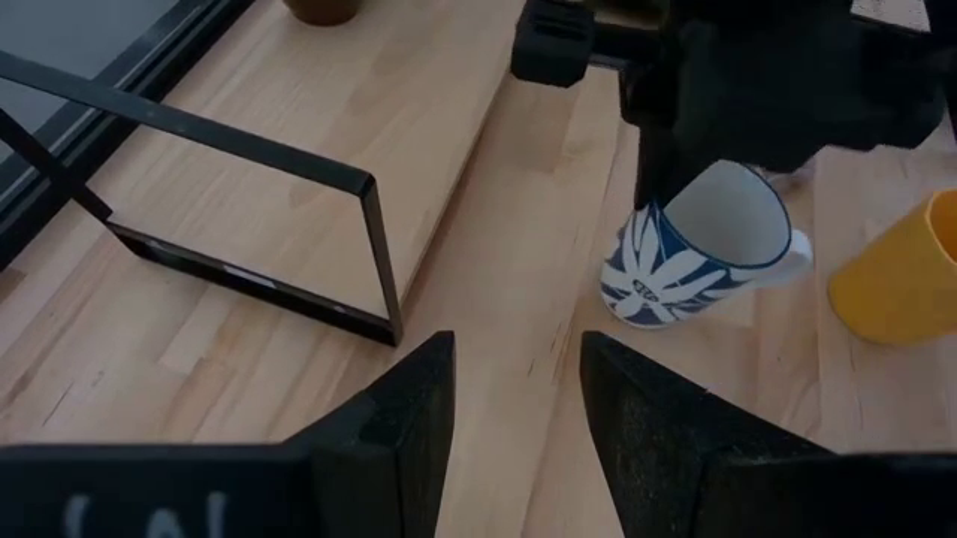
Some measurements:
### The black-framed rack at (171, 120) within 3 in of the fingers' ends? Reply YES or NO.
NO.

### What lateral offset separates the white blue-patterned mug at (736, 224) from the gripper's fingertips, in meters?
Right by 0.151 m.

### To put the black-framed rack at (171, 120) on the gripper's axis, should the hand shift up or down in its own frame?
Up.

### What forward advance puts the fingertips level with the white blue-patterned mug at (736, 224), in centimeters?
Approx. 20.3 cm.

